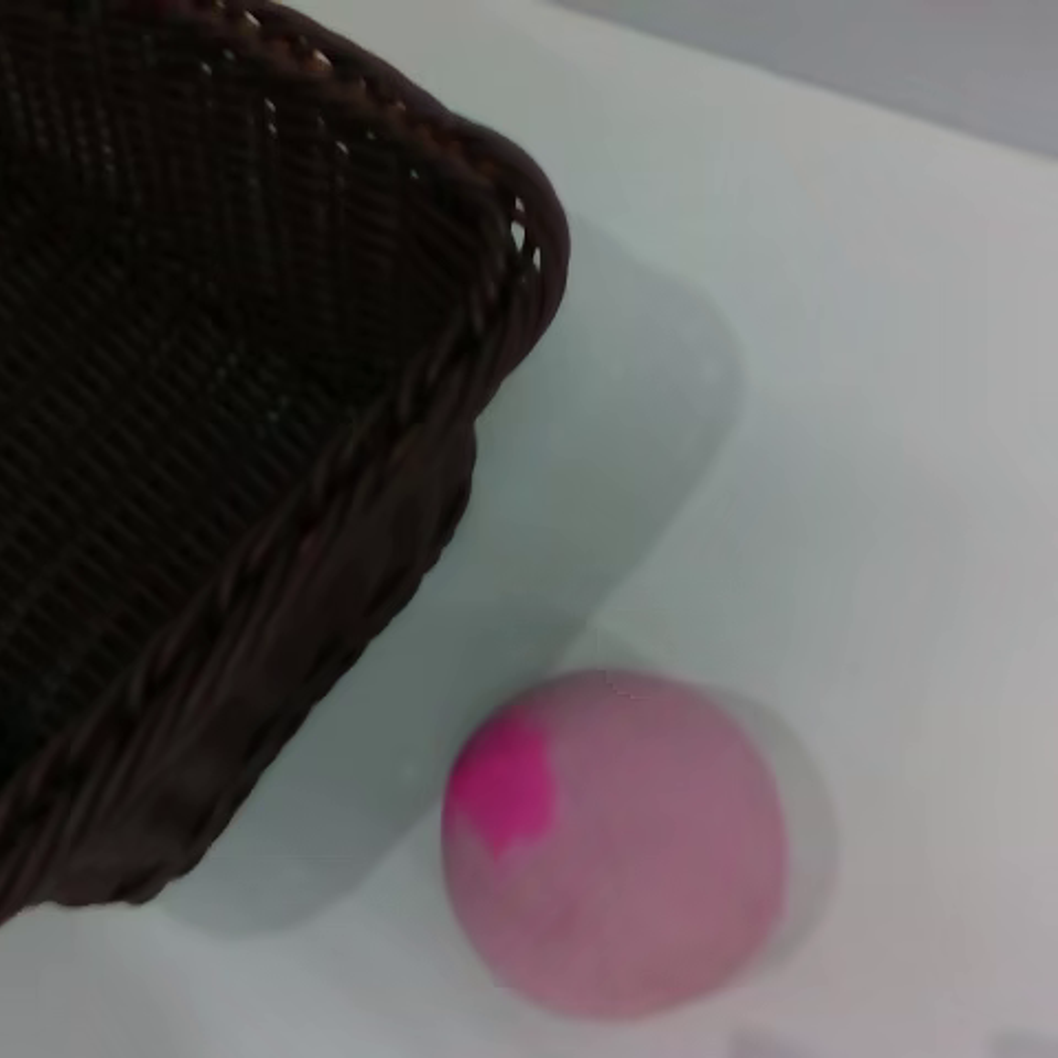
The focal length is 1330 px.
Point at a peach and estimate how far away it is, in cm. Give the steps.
Pixel: (618, 836)
Opposite edges: (441, 845), (787, 845)
Apparent size = 787 - 441 = 346 px
Physical size ~ 9.6 cm
Depth = focal length * physical size / apparent size = 1330 * 9.6 / 346 = 36.9 cm
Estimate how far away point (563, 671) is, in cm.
40.1
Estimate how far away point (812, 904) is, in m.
0.363
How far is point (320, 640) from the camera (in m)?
0.376
